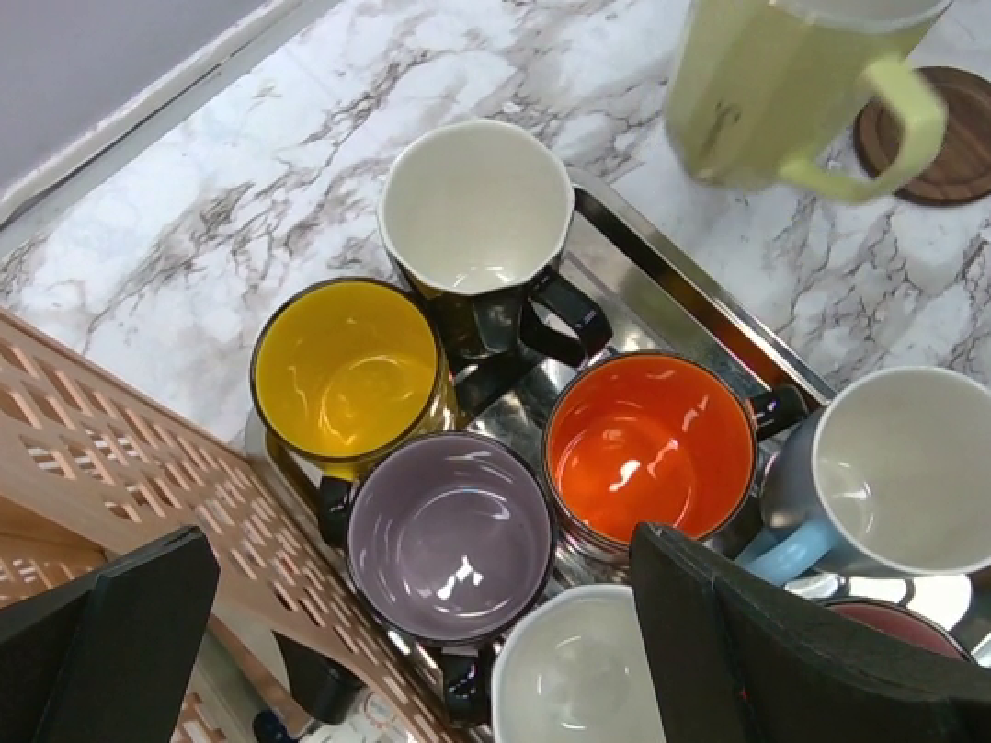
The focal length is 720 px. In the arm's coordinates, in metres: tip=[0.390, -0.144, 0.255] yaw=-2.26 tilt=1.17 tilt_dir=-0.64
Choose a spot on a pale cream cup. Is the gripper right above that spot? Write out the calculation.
Pale cream cup: at (771, 83)
Where the gripper would land: (483, 613)
Gap right in the image ~ 0.117 m
Gap up in the image ~ 0.178 m
Image right, in the arm's axes = (cos(yaw), sin(yaw)) = (cos(-2.26), sin(-2.26)) = (-0.636, -0.772)
Image up, in the arm's axes = (-sin(yaw), cos(yaw)) = (0.772, -0.636)
Move = gap right * image right + gap up * image up = 0.117 * (-0.636, -0.772) + 0.178 * (0.772, -0.636) = (0.063, -0.204) m
New position = tip + move = (0.390, -0.144) + (0.063, -0.204) = (0.453, -0.348) m
Distance to move = sqrt(0.063**2 + (-0.204)**2) = 0.214 m
Lined up (within 0.02 m)? 0.214 >= 0.02, so no
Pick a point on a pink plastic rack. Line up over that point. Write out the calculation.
Pink plastic rack: at (45, 479)
Where the gripper would land: (483, 613)
Gap right in the image ~ -0.083 m
Gap up in the image ~ 0.014 m
Image right, in the arm's axes = (cos(yaw), sin(yaw)) = (cos(-2.26), sin(-2.26)) = (-0.636, -0.772)
Image up, in the arm's axes = (-sin(yaw), cos(yaw)) = (0.772, -0.636)
Move = gap right * image right + gap up * image up = -0.083 * (-0.636, -0.772) + 0.014 * (0.772, -0.636) = (0.064, 0.055) m
New position = tip + move = (0.390, -0.144) + (0.064, 0.055) = (0.454, -0.089) m
Distance to move = sqrt(0.064**2 + 0.055**2) = 0.084 m
Already lined up (within 0.02 m)? 0.084 >= 0.02, so no
